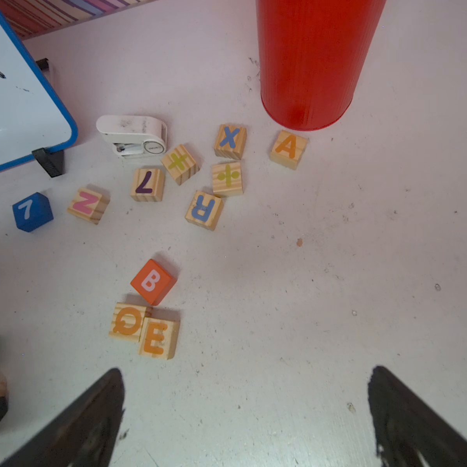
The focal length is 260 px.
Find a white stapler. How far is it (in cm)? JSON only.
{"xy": [136, 135], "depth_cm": 27.6}
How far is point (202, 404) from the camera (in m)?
0.23
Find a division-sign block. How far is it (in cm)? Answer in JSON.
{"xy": [86, 206], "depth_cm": 27.9}
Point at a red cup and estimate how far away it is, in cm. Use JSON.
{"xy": [315, 34], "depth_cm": 20.2}
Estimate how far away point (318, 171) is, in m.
0.28
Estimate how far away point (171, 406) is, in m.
0.23
